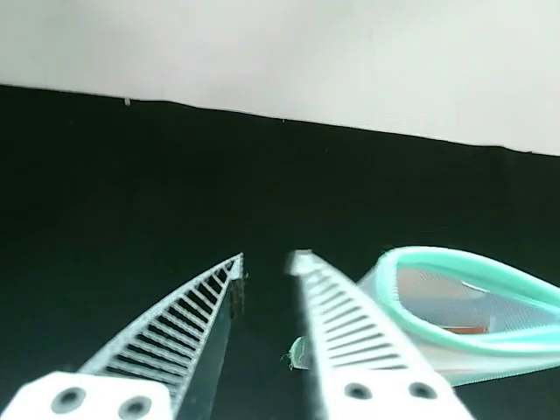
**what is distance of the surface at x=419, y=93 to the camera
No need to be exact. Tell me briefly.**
Relative to the camera, the surface at x=419, y=93 sits at a depth of 43 centimetres.

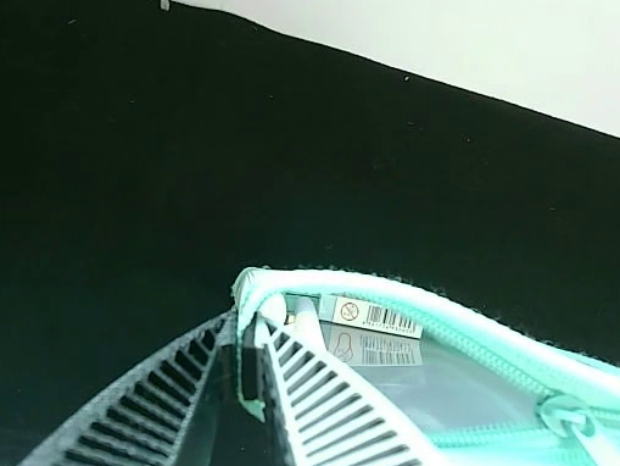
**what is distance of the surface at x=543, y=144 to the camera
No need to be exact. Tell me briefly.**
Relative to the camera, the surface at x=543, y=144 sits at a depth of 33 centimetres.

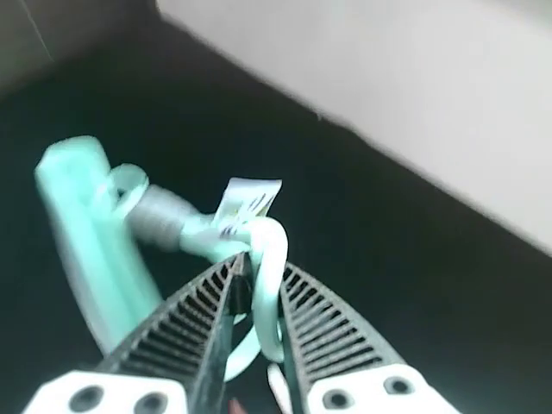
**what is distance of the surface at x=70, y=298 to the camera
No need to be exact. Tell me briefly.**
Relative to the camera, the surface at x=70, y=298 sits at a depth of 38 centimetres.

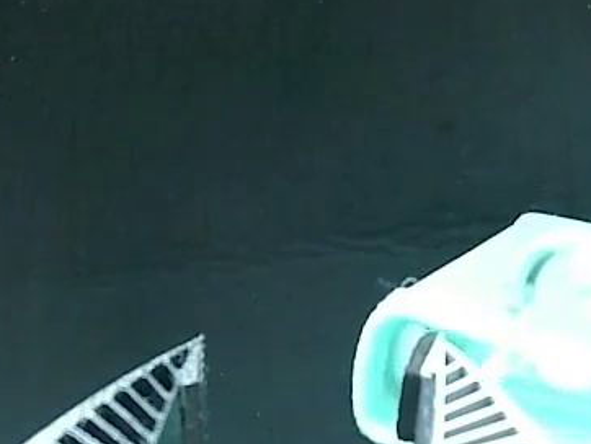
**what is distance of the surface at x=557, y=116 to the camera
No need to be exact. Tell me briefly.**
Relative to the camera, the surface at x=557, y=116 sits at a depth of 34 centimetres.

